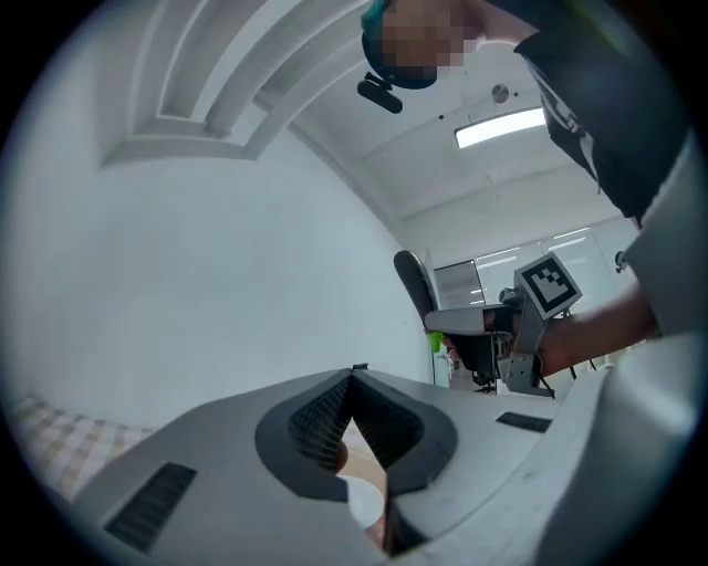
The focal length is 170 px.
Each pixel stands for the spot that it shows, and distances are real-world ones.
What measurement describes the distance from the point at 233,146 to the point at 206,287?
2.329 ft

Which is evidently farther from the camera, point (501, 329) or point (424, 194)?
point (424, 194)

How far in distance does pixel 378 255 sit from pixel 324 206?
30.14 inches

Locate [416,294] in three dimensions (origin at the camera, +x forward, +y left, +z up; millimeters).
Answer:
(235, -92, -17)

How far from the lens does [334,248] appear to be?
1.069m

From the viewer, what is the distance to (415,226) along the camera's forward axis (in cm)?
306.2

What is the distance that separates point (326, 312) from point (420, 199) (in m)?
2.839

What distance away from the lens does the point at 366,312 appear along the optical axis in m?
1.195

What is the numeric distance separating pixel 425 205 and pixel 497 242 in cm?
142.6

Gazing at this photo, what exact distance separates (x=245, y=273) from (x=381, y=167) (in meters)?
2.455

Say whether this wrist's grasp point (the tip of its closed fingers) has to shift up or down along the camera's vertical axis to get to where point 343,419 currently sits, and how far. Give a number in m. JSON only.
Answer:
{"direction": "down", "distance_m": 0.035}

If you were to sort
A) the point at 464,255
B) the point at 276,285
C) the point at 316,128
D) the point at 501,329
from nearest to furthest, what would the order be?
the point at 501,329
the point at 276,285
the point at 316,128
the point at 464,255

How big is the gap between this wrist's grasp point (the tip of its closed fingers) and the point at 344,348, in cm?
86.3

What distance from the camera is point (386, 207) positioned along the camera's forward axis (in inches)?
107.06

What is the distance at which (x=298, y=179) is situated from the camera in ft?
3.031

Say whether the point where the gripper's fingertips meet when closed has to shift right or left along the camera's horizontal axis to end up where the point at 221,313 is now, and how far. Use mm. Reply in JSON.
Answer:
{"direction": "left", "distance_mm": 443}

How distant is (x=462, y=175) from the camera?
213.3 centimetres

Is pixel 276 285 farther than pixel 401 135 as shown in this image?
No

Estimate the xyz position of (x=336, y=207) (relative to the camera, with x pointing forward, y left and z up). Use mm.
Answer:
(1227, 130, 587)

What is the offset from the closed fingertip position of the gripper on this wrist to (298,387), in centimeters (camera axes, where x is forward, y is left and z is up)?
(-3.2, 3.8, -0.3)

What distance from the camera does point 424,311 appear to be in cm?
22.7

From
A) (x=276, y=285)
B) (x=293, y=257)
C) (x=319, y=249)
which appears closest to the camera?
(x=276, y=285)

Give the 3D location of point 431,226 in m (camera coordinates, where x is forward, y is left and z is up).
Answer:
(2.868, -1.462, 1.062)

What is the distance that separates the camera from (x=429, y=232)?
2.872m

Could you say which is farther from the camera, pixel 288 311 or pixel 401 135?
pixel 401 135

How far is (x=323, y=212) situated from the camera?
106.5 cm

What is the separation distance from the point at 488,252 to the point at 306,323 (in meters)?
2.857
